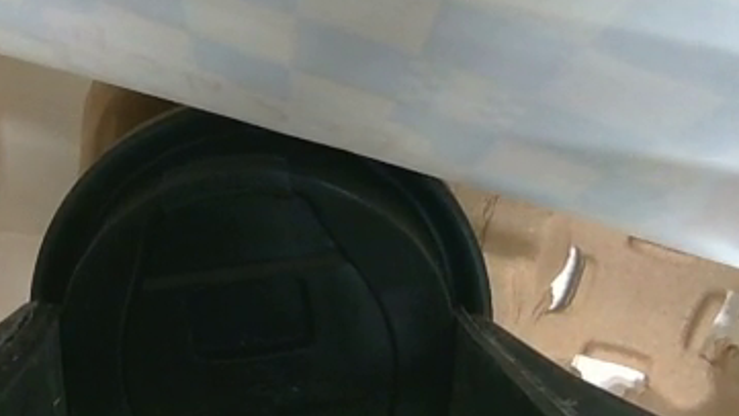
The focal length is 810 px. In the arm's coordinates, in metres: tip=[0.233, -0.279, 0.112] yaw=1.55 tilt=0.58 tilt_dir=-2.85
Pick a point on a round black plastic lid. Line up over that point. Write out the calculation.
Round black plastic lid: pixel (261, 285)
Where the gripper would land: (256, 326)
Gap right in the image ~ 0.002 m
Gap up in the image ~ 0.010 m
Image right, in the arm's axes = (cos(yaw), sin(yaw)) = (cos(1.55), sin(1.55)) = (0.021, 1.000)
Image up, in the arm's axes = (-sin(yaw), cos(yaw)) = (-1.000, 0.021)
Move = gap right * image right + gap up * image up = 0.002 * (0.021, 1.000) + 0.010 * (-1.000, 0.021) = (-0.010, 0.002) m
Goal = tip + move = (0.233, -0.279) + (-0.010, 0.002) = (0.223, -0.277) m
Length of the move = sqrt((-0.010)**2 + 0.002**2) = 0.010 m
Lined up before the move (within 0.02 m)? 0.010 < 0.02, so yes
